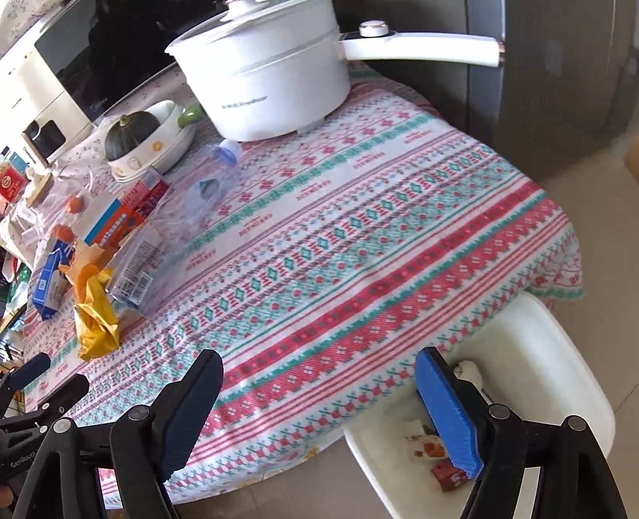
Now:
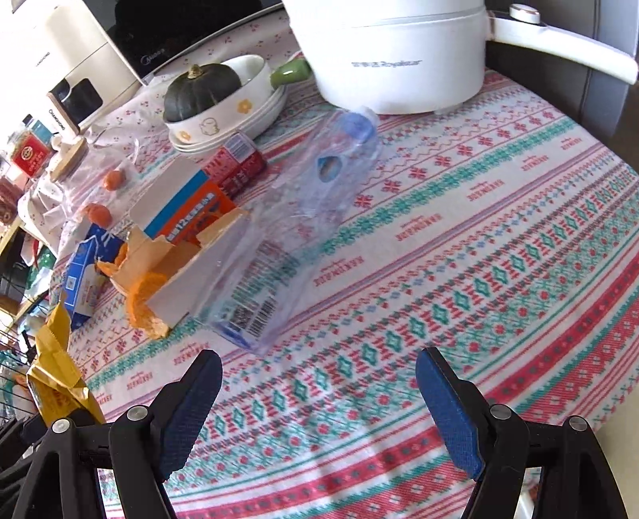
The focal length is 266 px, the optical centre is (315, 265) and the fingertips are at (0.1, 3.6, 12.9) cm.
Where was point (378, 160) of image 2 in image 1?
[242, 178]
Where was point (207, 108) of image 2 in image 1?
[131, 149]
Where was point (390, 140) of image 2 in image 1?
[256, 161]
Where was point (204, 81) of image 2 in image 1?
[129, 129]
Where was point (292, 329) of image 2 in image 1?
[169, 301]
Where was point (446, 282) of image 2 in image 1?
[264, 262]
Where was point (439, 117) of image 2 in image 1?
[299, 135]
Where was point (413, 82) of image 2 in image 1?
[267, 113]
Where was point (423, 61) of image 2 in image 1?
[270, 95]
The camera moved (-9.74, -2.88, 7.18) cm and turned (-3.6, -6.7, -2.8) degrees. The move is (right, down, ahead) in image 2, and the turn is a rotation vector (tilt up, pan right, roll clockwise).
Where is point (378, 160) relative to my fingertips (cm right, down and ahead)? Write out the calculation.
Same point in image 1: (242, 178)
Lens distortion: too large to triangulate
Estimated depth ≈ 20.3 cm
Right of the camera ≈ 5.2 cm
Down from the camera ≈ -8.7 cm
Offset = (right, down, depth) − fingertips = (5.2, -8.7, 20.3) − (0.1, 3.6, 12.9) = (5.1, -12.3, 7.4) cm
Between the fingers? no
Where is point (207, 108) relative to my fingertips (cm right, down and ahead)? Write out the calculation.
Same point in image 1: (131, 149)
Lens distortion: too large to triangulate
Estimated depth ≈ 21.7 cm
Right of the camera ≈ -10.9 cm
Down from the camera ≈ -15.8 cm
Offset = (right, down, depth) − fingertips = (-10.9, -15.8, 21.7) − (0.1, 3.6, 12.9) = (-11.0, -19.4, 8.8) cm
Between the fingers? no
